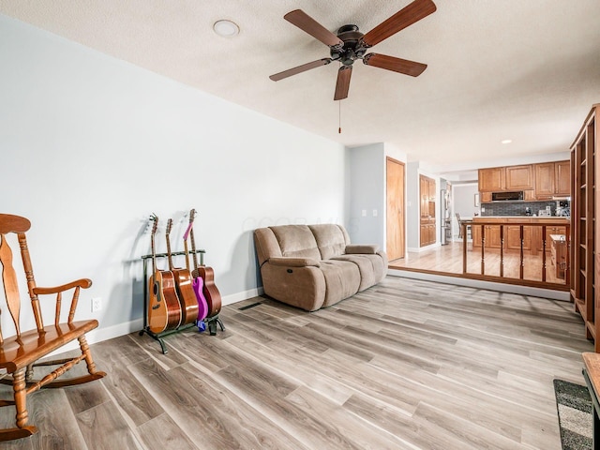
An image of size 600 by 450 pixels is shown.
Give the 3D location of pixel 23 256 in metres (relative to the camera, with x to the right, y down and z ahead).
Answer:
(-1.72, 0.20, 1.73)

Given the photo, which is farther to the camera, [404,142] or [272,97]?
[404,142]

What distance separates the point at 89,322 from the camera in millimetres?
1798

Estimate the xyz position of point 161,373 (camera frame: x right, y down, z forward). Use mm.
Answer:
(-960, 1031, 1926)

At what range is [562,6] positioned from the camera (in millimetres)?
1870

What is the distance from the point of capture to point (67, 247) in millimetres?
2225

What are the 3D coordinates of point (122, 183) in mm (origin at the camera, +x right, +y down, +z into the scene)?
(-1612, -378, 2518)

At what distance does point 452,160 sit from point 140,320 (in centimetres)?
764

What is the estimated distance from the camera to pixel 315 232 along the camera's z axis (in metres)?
4.29

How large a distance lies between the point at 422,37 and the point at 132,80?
8.40 ft

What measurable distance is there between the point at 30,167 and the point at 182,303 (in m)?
1.52

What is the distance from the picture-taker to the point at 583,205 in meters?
2.75

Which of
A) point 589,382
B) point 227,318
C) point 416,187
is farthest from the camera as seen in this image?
point 416,187

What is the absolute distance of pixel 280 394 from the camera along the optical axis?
1.70 meters

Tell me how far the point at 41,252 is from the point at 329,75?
2.90 meters

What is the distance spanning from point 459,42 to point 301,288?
8.86 ft

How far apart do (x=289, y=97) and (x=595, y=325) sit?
11.3ft

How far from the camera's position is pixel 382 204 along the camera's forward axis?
5.38 m

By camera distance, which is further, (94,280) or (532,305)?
(532,305)

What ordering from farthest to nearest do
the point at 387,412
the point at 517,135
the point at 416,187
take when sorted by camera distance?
the point at 416,187 > the point at 517,135 > the point at 387,412

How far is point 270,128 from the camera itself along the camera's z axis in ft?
12.9

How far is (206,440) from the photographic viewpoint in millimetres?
1354

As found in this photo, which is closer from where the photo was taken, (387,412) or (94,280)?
(387,412)
